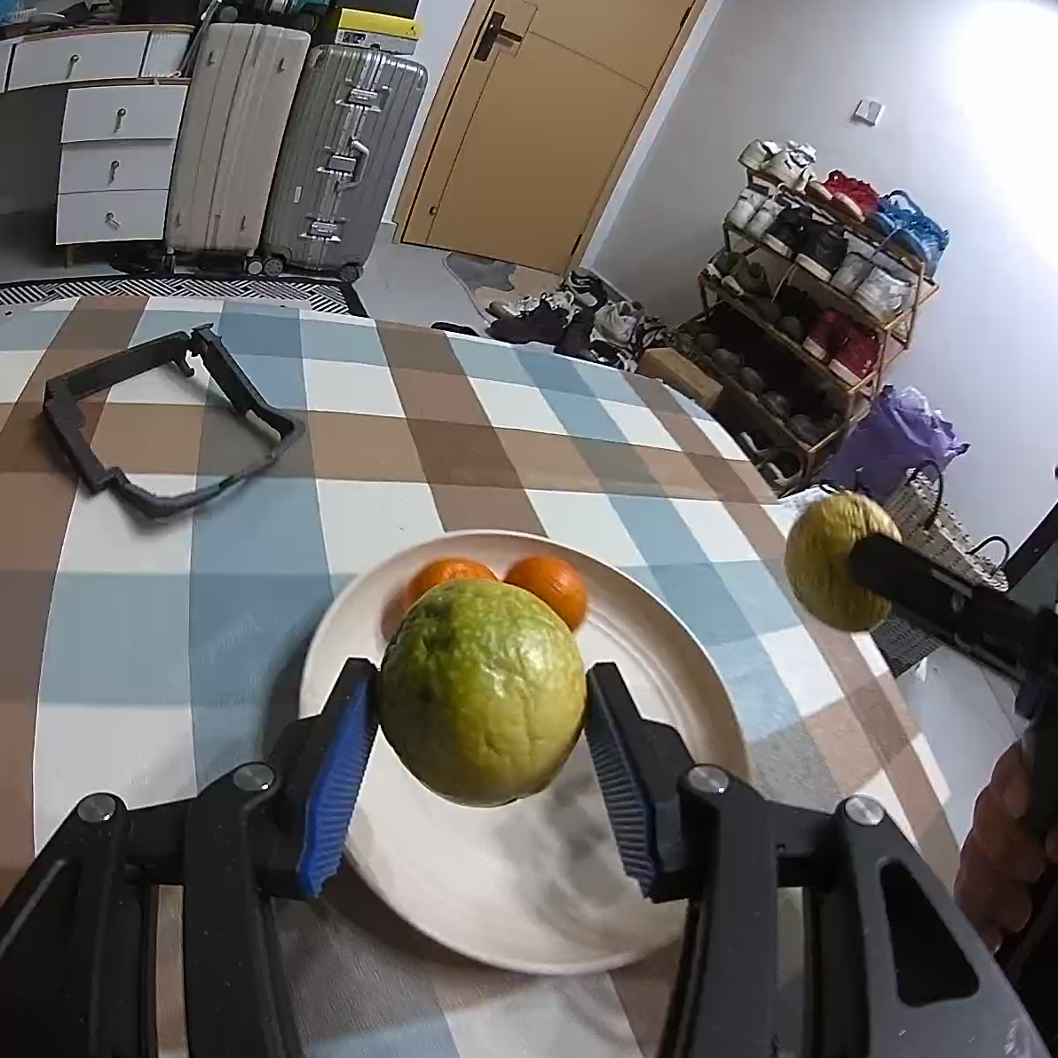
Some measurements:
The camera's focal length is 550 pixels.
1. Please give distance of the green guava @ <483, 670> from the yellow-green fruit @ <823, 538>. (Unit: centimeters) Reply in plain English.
As the crow flies, the green guava @ <483, 670> to the yellow-green fruit @ <823, 538> is 13.3 cm.
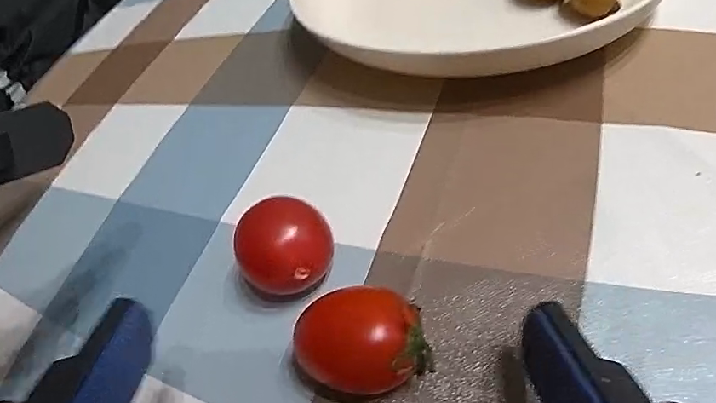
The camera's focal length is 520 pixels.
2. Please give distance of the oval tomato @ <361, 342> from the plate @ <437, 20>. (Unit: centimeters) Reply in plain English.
As the crow flies, the oval tomato @ <361, 342> to the plate @ <437, 20> is 16.8 cm.
